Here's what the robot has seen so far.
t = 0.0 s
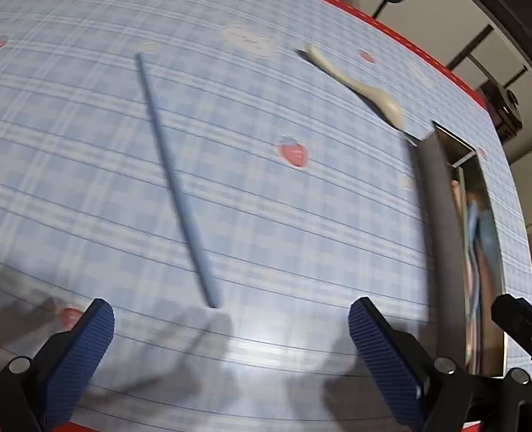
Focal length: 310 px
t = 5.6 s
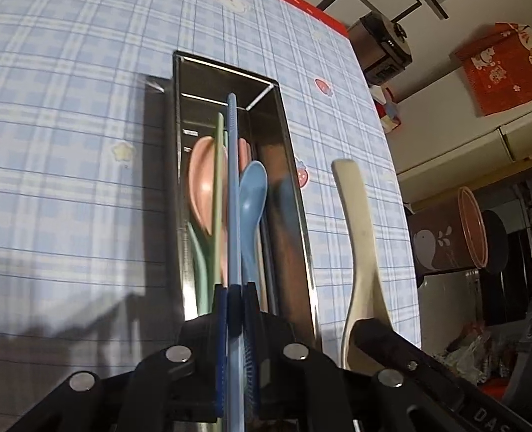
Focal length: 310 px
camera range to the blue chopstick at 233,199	5.7 inches
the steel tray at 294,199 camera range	8.6 inches
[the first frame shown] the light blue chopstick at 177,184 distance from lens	7.9 inches
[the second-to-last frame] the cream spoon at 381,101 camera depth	12.5 inches
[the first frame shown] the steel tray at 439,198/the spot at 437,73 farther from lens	the spot at 437,73
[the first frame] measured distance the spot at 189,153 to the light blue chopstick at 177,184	1.1 inches
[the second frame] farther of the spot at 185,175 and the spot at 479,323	the spot at 479,323
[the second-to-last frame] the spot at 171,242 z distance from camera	7.3 inches
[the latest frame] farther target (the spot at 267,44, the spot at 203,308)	the spot at 267,44
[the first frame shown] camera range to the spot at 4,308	5.0 inches
